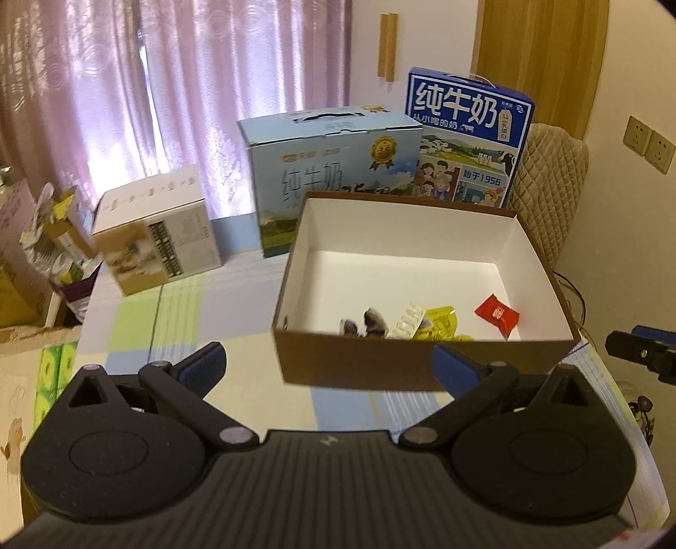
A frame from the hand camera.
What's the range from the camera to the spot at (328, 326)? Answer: Roughly 433 millimetres from the viewpoint.
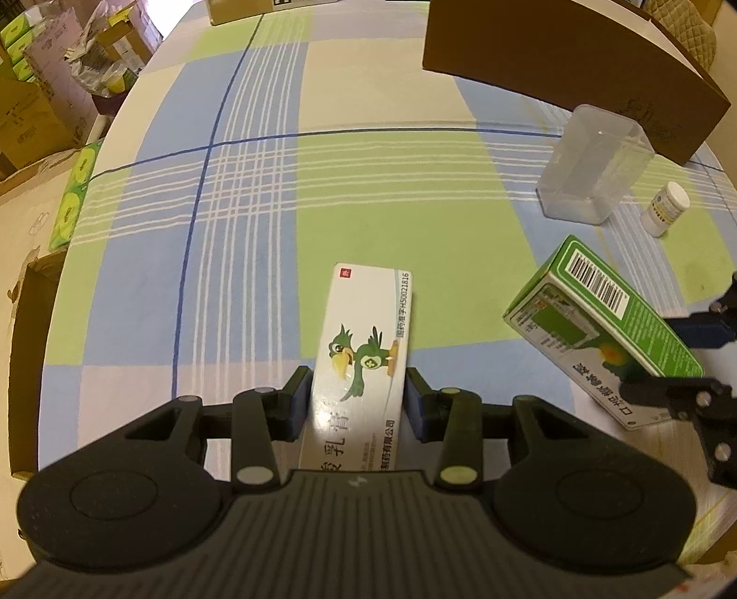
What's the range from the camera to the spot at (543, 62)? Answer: Roughly 242 millimetres from the viewpoint.
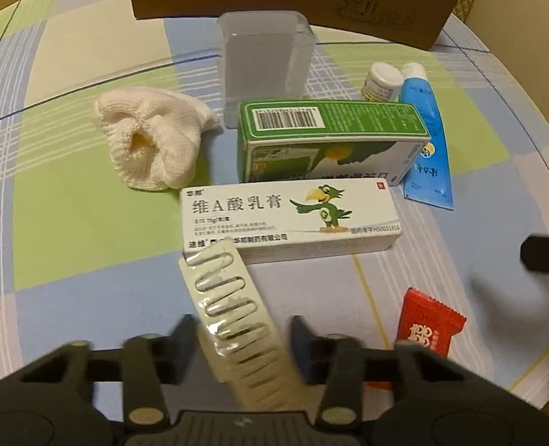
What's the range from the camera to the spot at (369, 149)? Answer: Roughly 186 millimetres from the viewpoint.
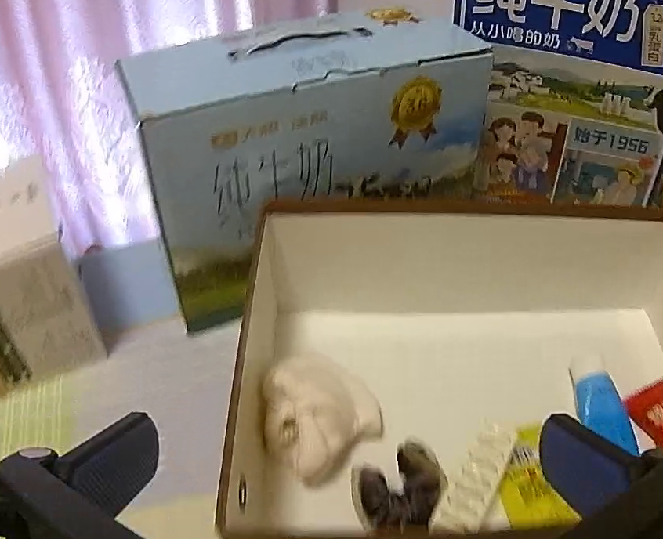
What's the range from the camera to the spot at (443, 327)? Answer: Roughly 489 millimetres from the viewpoint.
